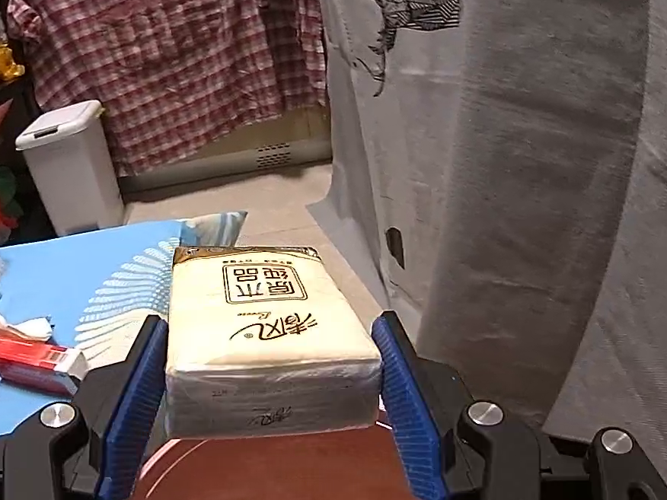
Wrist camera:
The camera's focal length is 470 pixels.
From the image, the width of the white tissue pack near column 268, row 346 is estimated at 2 inches.
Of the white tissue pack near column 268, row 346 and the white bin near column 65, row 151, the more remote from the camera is the white bin.
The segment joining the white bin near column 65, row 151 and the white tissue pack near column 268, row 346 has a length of 42 inches.
